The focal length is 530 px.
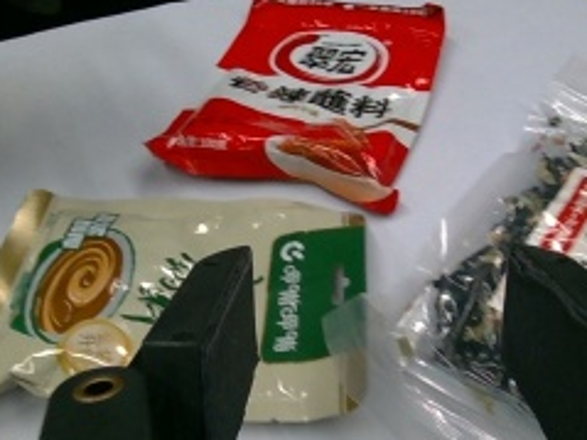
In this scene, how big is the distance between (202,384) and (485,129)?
0.311m

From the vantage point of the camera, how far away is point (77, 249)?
0.271 m

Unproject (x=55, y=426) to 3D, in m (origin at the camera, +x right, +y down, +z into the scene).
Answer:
(-0.027, 0.023, 0.060)

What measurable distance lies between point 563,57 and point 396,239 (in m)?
0.227

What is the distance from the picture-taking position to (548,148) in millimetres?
303

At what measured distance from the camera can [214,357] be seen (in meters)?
0.073

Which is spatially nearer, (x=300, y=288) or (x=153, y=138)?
(x=300, y=288)

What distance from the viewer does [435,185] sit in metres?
0.305

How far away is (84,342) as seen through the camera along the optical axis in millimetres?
231

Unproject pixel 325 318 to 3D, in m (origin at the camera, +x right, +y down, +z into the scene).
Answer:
(0.014, 0.041, 0.221)

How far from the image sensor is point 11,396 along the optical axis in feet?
0.775

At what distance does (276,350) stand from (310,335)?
0.054 feet

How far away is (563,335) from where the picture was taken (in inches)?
2.93

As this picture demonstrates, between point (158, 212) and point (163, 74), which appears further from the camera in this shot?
point (163, 74)

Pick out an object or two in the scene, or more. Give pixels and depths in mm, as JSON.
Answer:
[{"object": "green packet", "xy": [99, 286], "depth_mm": 252}, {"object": "red packet", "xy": [332, 74], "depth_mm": 385}]

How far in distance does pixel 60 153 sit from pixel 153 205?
0.280 ft

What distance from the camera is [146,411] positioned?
6.3cm
